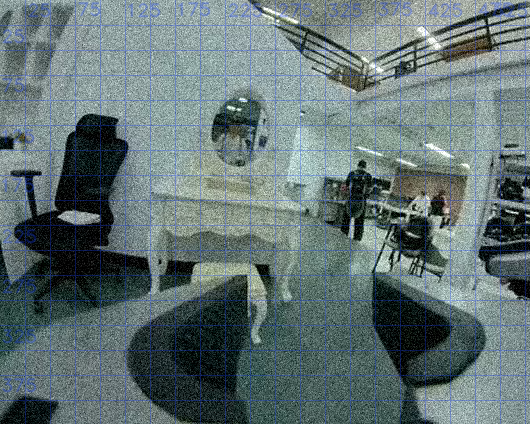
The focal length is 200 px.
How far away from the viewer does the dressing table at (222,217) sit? Estimated at 125 centimeters.
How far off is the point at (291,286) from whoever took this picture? Approximately 176 centimeters.
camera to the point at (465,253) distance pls I'd say 144 centimeters.
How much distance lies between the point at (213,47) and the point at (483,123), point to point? roughly 272 centimeters
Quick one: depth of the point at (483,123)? It's about 113 centimeters away.
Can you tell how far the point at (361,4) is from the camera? The point at (361,4) sits about 277 centimeters away.
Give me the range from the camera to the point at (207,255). 173 centimeters, roughly.
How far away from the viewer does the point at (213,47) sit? The camera is 123 centimeters from the point at (213,47).
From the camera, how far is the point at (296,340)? Estimated at 114 centimeters.
